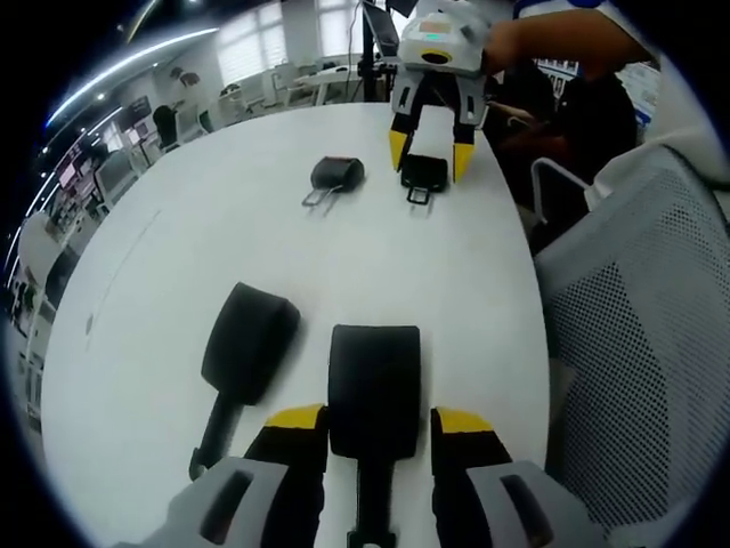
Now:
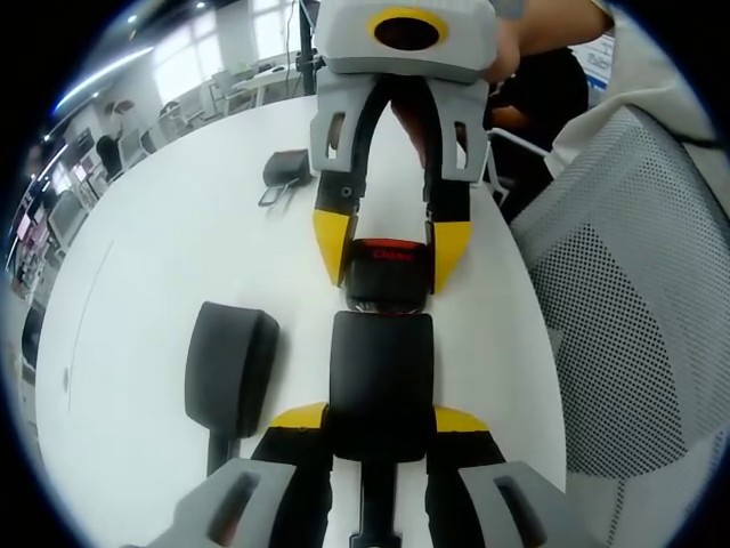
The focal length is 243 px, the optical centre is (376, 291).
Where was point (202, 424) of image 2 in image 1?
[213, 385]
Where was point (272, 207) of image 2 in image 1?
[314, 208]
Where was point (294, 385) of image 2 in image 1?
[304, 369]
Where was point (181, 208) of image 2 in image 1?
[230, 194]
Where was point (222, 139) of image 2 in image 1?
[277, 134]
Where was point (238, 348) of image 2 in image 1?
[260, 327]
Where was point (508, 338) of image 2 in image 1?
[512, 364]
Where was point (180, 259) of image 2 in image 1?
[223, 241]
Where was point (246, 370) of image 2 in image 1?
[263, 347]
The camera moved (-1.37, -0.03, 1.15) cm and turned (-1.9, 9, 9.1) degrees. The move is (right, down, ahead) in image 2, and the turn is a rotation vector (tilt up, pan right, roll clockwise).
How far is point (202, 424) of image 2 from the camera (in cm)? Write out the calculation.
Match in image 1: (213, 385)
Lens distortion: too large to triangulate
Depth by eye: about 9.6 cm
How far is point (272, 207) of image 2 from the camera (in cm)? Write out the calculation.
Match in image 1: (314, 208)
Lens distortion: too large to triangulate
Depth by eye: about 20.8 cm
